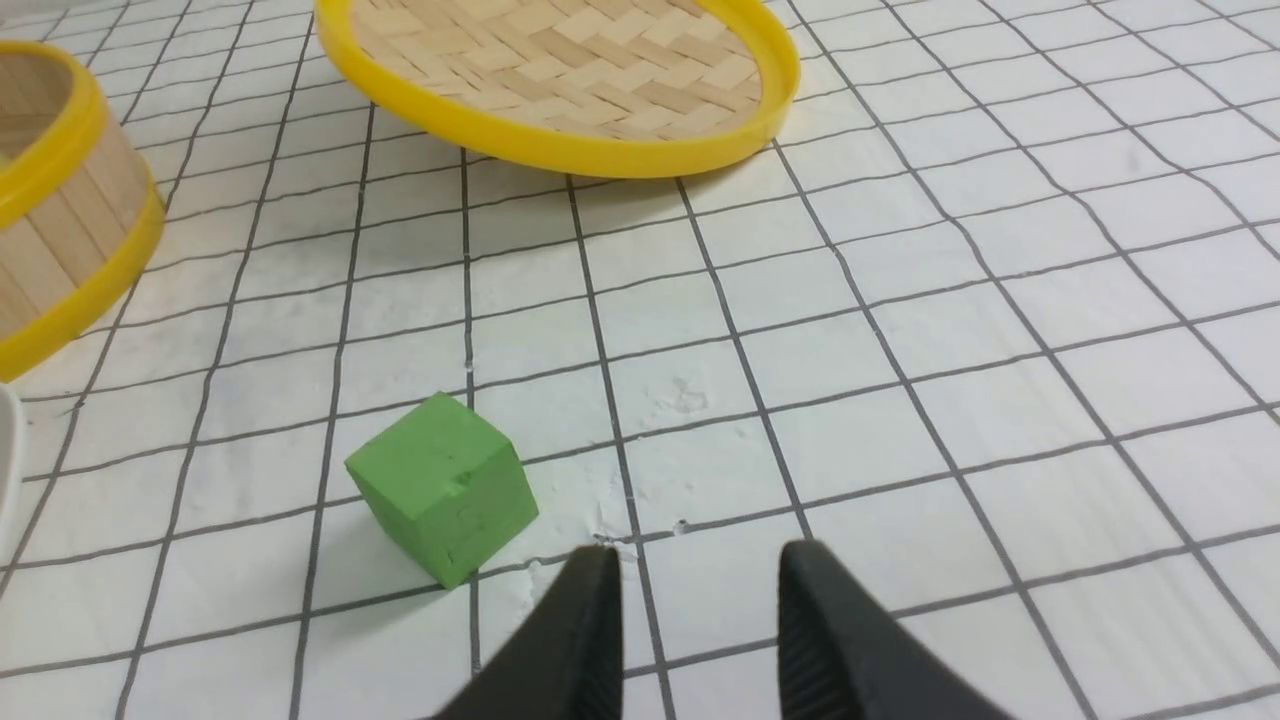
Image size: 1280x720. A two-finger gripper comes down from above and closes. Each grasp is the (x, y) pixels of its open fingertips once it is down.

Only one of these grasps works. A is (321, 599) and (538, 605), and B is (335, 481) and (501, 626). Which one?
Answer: B

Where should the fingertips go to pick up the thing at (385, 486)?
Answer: [[353, 519], [555, 515]]

